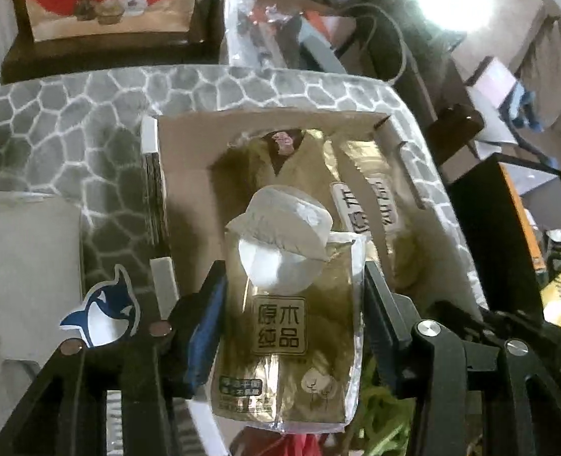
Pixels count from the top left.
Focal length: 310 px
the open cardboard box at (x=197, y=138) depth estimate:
18cm.
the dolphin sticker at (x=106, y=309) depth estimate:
16cm.
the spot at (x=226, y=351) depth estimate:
10cm.
